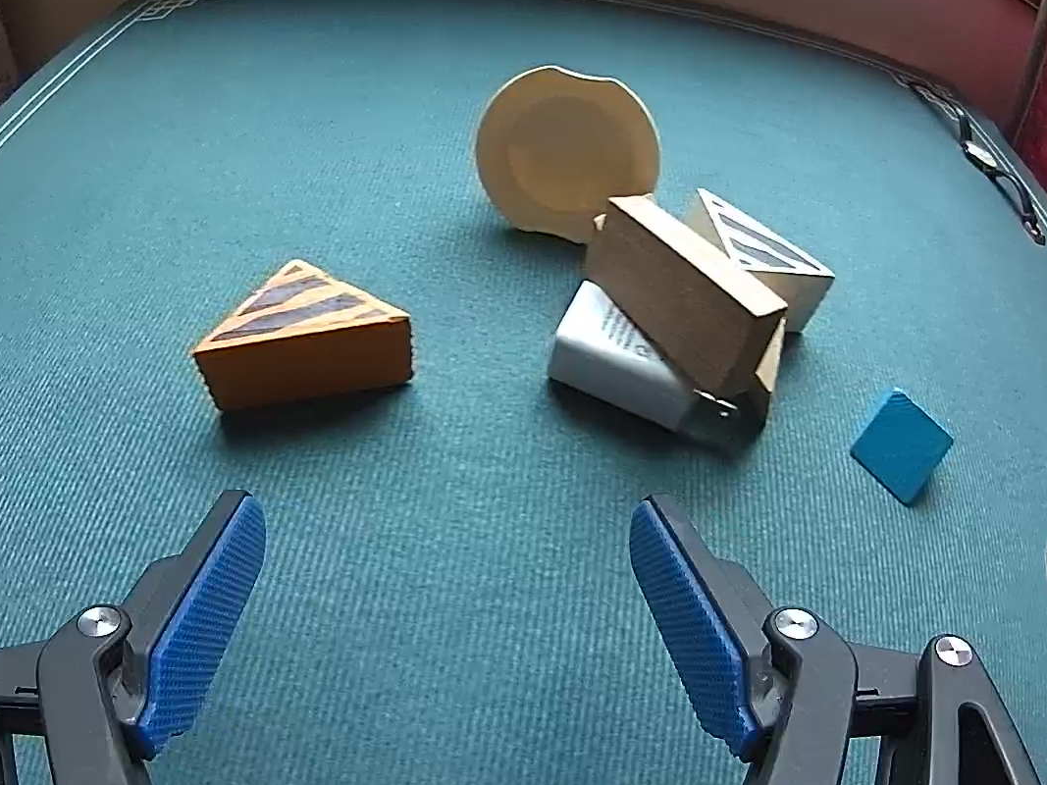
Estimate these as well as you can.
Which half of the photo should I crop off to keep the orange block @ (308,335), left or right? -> right
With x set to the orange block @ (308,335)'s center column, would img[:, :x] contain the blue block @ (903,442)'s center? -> no
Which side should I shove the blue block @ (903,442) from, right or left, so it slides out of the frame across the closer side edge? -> left
